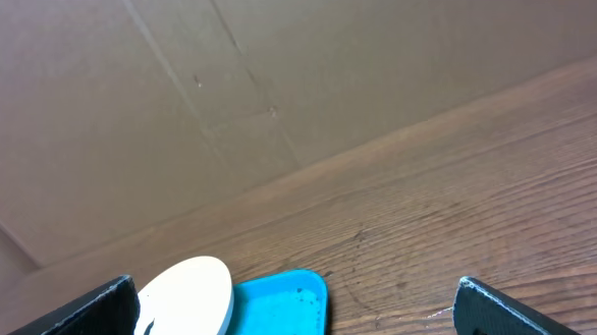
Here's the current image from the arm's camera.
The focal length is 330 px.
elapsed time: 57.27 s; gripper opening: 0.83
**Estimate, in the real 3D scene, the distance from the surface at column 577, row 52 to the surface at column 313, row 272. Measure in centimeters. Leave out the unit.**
52.1

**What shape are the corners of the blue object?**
Rounded

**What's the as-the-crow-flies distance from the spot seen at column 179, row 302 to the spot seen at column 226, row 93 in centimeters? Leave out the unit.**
36.7

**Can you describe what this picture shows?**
A wooden surface with a plain brownish-grey panel behind it, a white object and a bright blue object at the bottom, and dark gripper parts at the lower edges.

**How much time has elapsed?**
The elapsed time is 57.27 s.

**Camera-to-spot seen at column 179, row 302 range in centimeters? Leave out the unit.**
41.9

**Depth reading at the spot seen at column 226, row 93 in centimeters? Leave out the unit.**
61.2

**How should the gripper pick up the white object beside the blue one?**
Grip it gently by its edge and avoid knocking the blue object next to it.

